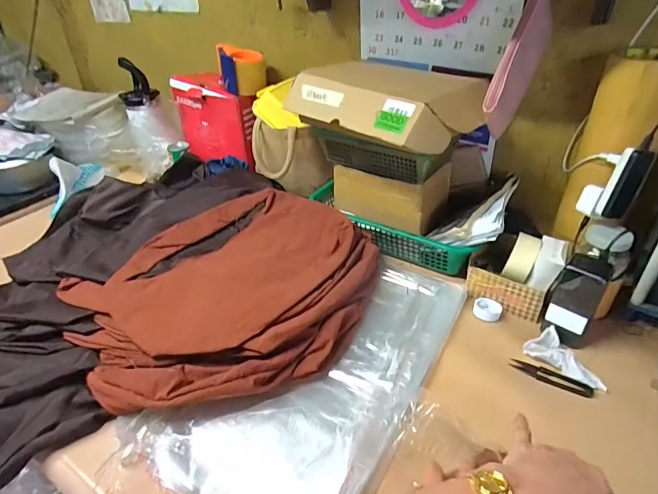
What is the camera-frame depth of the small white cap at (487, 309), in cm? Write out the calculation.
Edges: (472, 309), (503, 309)
Real size across the line of sight: about 4.9 cm
Size in pixels = 503 - 472 = 31 px
Focal length: about 410 px
Distance = focal length * real size / size in pixels = 410 * 4.9 / 31 = 64.8 cm
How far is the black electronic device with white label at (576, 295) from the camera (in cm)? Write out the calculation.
Edges: (602, 258), (561, 343)
Real size across the line of sight: about 13.3 cm
Size in pixels = sqrt((602 - 561)^2 + (343 - 258)^2) = 94 px
Distance = focal length * real size / size in pixels = 410 * 13.3 / 94 = 58.0 cm
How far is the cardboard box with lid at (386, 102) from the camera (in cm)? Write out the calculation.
Edges: (289, 91), (483, 121)
Real size across the line of sight: about 33.4 cm
Size in pixels = sqrt((483 - 289)^2 + (121 - 91)^2) = 196 px
Distance = focal length * real size / size in pixels = 410 * 33.4 / 196 = 69.9 cm
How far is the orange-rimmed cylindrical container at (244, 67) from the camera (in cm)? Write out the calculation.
Edges: (240, 48), (240, 96)
Real size across the line of sight: about 11.5 cm
Size in pixels = 96 - 48 = 48 px
Distance = focal length * real size / size in pixels = 410 * 11.5 / 48 = 98.2 cm
